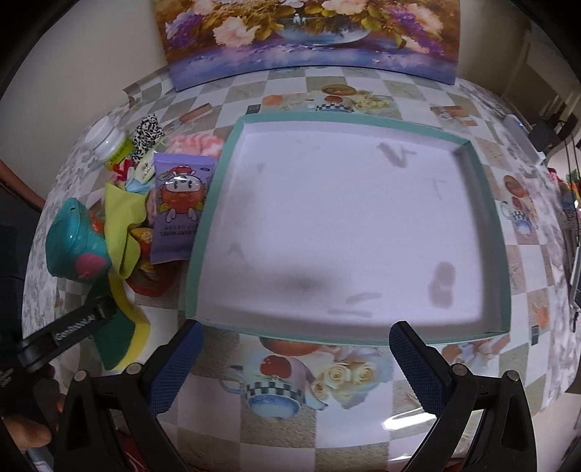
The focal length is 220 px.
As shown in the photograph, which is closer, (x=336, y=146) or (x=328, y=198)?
(x=328, y=198)

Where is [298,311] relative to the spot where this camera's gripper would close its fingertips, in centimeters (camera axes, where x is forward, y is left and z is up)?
(5.1, -0.2, -1.0)

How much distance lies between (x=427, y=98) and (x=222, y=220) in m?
0.376

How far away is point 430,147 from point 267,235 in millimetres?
230

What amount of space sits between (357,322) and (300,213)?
111 mm

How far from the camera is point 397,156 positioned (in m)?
0.219

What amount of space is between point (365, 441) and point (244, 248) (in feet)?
0.694

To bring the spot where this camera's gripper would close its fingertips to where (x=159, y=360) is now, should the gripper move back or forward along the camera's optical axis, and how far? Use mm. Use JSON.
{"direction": "back", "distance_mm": 63}

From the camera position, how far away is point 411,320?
168 millimetres

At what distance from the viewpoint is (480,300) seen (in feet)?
0.532

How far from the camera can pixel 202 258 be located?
0.185 m

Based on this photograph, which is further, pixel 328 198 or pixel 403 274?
pixel 328 198

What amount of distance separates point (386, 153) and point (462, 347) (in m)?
0.222

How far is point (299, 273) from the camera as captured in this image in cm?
18.9

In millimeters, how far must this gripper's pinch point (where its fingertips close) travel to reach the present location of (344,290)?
66

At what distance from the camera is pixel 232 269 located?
196mm

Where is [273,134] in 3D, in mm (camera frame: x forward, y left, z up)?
(243, 25, 148)

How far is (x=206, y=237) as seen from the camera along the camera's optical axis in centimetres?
19.0

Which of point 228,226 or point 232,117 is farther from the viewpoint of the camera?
point 232,117

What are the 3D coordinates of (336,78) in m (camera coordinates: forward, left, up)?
(0.282, -0.070, 0.299)

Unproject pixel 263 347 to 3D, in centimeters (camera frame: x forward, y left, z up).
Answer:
(17.5, 2.6, -7.7)

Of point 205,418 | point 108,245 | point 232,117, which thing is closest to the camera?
point 205,418

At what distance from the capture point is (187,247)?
7.33 inches

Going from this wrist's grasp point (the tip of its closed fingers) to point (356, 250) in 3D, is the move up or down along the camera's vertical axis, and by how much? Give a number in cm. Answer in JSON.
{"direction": "up", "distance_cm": 4.1}

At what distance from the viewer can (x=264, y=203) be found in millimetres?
213

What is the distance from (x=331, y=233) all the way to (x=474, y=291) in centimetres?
15.9

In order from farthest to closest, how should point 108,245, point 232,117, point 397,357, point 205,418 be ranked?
point 232,117 → point 108,245 → point 205,418 → point 397,357
